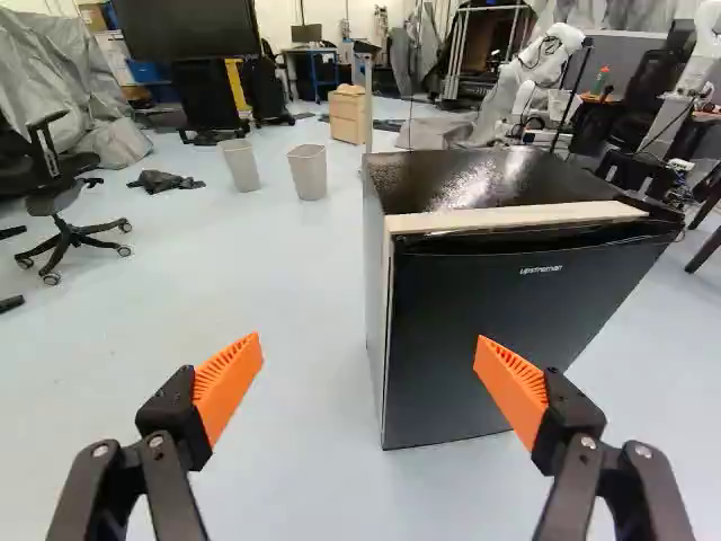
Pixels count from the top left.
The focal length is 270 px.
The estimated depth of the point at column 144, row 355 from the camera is 1184 millimeters.
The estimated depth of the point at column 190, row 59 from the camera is 3124 millimeters.
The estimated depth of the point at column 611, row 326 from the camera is 1310 millimeters.
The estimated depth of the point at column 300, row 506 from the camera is 799 millimeters.
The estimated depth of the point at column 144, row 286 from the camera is 1521 millimeters.
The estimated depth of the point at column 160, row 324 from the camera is 1322 millimeters.
